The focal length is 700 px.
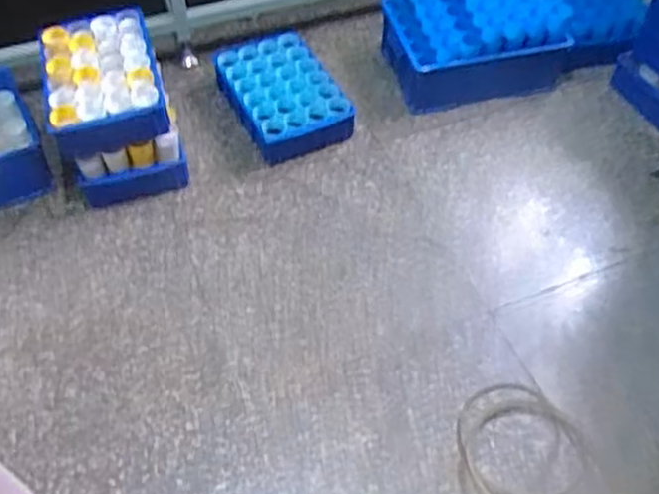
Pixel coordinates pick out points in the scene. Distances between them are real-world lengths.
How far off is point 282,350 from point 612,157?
1.02 metres

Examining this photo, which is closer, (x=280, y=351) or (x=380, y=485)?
(x=380, y=485)

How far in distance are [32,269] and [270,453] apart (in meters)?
0.72

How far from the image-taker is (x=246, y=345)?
60.72 inches

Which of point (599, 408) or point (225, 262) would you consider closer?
point (599, 408)

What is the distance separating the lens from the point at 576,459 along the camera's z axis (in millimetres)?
1382

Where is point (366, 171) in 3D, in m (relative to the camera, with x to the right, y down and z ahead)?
(0.095, -0.195, 1.826)

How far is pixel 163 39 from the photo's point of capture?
1.98 meters

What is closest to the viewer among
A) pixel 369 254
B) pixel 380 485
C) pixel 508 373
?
pixel 380 485

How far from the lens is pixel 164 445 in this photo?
1.41 m

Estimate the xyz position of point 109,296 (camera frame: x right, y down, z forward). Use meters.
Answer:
(-0.508, 0.114, 1.611)

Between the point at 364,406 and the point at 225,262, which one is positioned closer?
the point at 364,406

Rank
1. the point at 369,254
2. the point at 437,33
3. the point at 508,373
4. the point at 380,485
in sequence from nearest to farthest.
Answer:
the point at 380,485 < the point at 508,373 < the point at 369,254 < the point at 437,33

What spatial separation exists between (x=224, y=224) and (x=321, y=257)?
0.818 ft

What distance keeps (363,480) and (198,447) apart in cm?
33.3

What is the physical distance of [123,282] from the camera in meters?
1.63

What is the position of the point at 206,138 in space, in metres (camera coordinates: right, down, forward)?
(-0.344, -0.304, 1.965)

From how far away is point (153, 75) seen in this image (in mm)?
1610

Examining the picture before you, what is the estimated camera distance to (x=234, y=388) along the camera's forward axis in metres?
1.48

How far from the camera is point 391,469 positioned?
1.39 m

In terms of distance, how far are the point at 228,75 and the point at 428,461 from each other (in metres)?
1.13

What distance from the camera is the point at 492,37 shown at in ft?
6.11

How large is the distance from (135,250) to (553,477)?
1.04m
